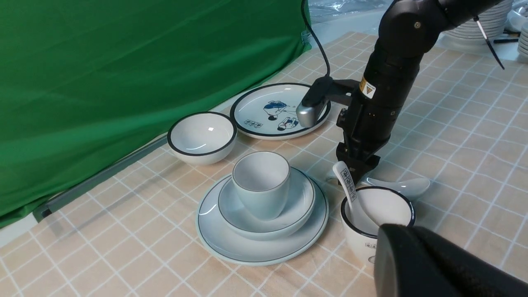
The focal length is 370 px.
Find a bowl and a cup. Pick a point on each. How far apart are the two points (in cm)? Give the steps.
Bowl: at (202, 134), depth ≈ 64.3 cm
Cup: at (261, 170), depth ≈ 49.3 cm
Difference in the image plane ≈ 11.7 cm
Depth difference = 64.3 - 49.3 = 15.0 cm
Total distance = √(difference in the image plane² + depth difference²) = √(11.7² + 15.0²) = 19.0 cm
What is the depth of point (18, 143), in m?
0.55
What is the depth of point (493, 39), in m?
0.84
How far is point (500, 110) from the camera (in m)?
0.65
